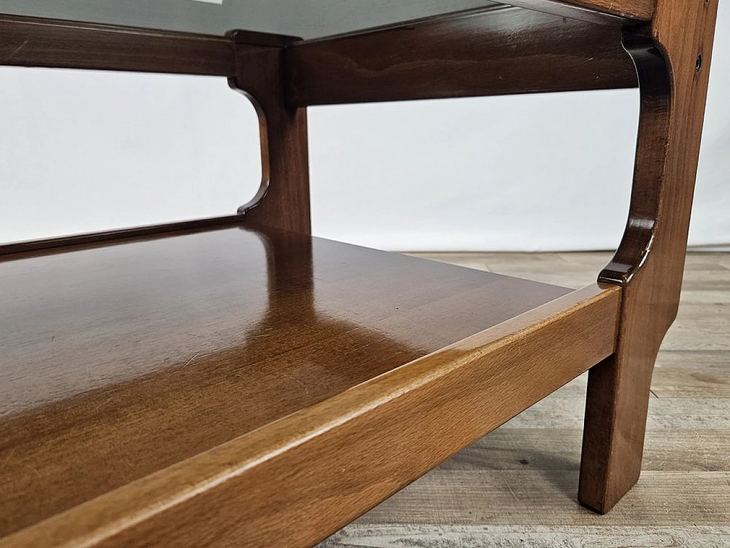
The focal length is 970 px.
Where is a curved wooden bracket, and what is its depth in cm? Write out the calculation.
Pixel: (644, 155)
Edge pixels: (629, 282), (649, 28)
Apparent size = √((649 - 629)² + (282 - 28)²) = 255 px
Physical size ≈ 19.0 cm
Depth = focal length × physical size / apparent size = 970 × 19.0 / 255 = 72.3 cm
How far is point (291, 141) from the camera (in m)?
1.089
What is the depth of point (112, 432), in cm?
55.0
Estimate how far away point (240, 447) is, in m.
0.511
